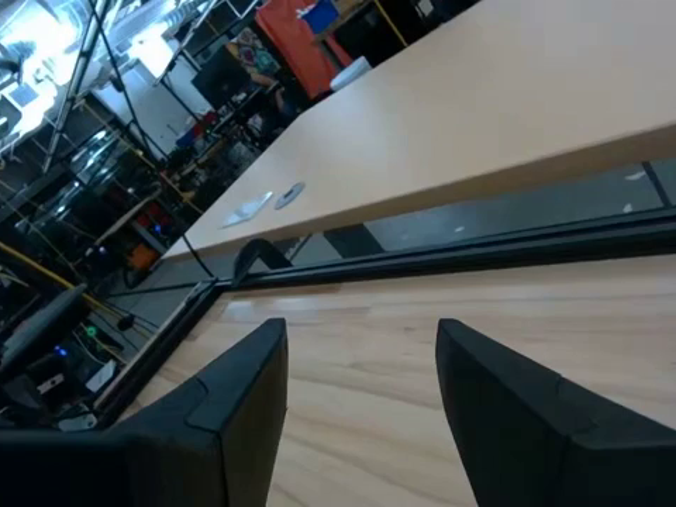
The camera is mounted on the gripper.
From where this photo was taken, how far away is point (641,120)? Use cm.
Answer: 32.5 cm
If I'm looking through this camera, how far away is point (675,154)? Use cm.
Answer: 31.8 cm
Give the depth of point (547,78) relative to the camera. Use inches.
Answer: 18.9 in
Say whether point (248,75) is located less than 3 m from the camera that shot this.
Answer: no
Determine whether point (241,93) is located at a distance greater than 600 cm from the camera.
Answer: no
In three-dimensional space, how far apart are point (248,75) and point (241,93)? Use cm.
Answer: 15.7 cm
